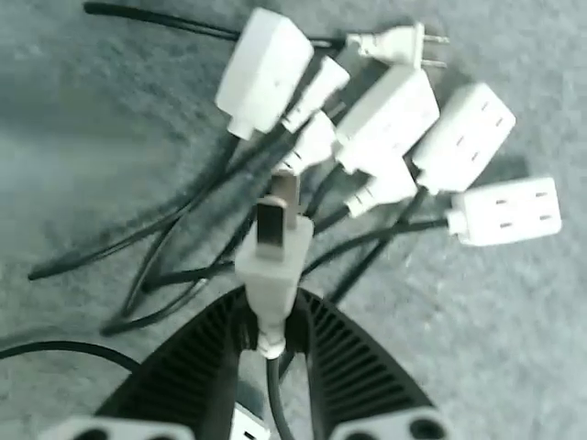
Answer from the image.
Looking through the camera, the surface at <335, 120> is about 212 mm away.
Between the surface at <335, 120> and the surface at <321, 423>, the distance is 160 mm.
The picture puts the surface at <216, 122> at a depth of 209 mm.
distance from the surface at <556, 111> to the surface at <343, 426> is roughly 222 mm
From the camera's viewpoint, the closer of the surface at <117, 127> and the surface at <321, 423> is the surface at <321, 423>.
